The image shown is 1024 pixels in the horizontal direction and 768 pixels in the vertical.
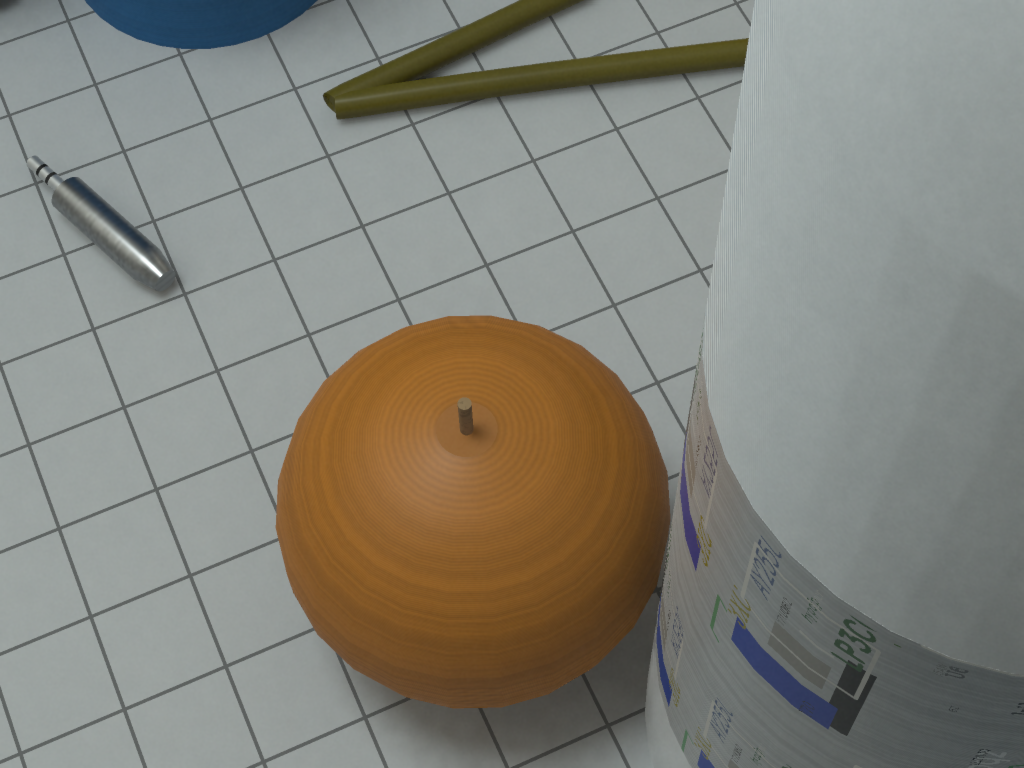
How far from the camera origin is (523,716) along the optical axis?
1.226 feet

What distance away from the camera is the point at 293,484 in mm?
339

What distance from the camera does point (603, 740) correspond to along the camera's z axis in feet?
1.22

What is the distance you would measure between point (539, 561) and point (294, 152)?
0.531 feet

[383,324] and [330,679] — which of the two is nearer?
[330,679]

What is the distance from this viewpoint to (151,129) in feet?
1.46

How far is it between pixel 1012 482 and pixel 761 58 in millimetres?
49

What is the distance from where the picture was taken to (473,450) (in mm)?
323

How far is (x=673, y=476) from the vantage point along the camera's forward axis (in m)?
0.40

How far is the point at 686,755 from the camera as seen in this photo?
32.7 cm

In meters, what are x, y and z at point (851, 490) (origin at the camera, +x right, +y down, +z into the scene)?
(0.038, 0.012, 0.198)

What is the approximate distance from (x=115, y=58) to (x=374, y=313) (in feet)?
0.34

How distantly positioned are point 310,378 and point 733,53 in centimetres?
13.5

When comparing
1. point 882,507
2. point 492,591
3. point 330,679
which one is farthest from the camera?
point 330,679

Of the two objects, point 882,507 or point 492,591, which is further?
point 492,591

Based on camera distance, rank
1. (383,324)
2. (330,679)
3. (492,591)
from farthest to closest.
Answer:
(383,324)
(330,679)
(492,591)

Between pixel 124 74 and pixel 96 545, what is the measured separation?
0.426ft

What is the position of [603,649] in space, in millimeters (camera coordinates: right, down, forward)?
(18, 51, 342)

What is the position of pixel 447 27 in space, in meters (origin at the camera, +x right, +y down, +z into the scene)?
(-0.017, -0.092, 0.460)

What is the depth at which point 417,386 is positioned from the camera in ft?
1.09

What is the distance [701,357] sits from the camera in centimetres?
23.9

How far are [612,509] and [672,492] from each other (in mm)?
71

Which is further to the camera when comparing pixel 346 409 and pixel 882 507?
pixel 346 409
